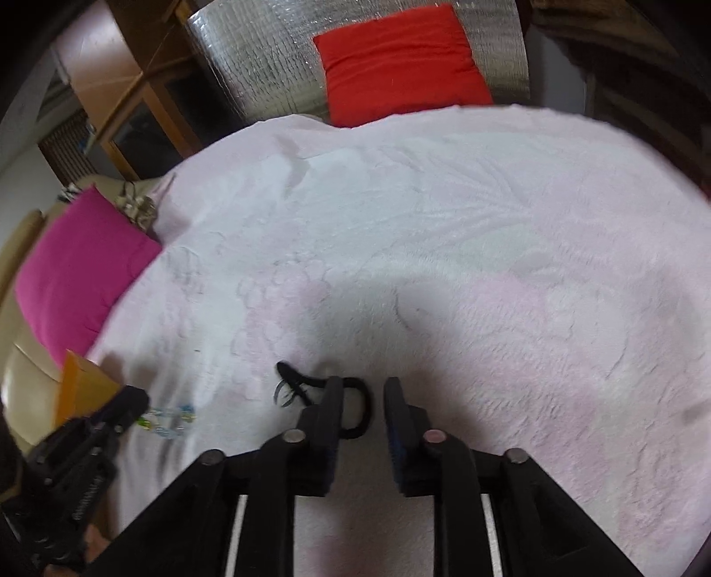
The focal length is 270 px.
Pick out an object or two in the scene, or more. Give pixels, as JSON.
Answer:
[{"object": "cord", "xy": [367, 404]}]

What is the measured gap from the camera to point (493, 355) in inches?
5.24

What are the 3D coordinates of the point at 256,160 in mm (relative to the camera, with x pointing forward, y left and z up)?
(411, 186, 274)

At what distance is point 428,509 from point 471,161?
305mm

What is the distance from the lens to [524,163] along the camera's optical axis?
220mm

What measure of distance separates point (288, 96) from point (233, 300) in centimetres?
86.6

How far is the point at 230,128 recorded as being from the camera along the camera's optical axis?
75.4 centimetres

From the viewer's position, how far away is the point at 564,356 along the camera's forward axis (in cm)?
11.8

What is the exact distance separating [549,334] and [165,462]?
11.79 inches

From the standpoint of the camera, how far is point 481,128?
29.5cm

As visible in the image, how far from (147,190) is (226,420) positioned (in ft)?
2.843

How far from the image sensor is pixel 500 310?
0.472ft

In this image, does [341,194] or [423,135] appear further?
[423,135]

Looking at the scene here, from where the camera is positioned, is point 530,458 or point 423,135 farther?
point 423,135

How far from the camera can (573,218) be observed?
0.533ft

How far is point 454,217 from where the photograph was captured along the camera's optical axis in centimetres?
19.8

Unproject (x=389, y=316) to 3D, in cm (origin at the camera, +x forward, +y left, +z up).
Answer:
(16.7, -1.8, -0.2)

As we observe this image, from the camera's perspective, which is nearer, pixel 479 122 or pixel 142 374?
pixel 142 374
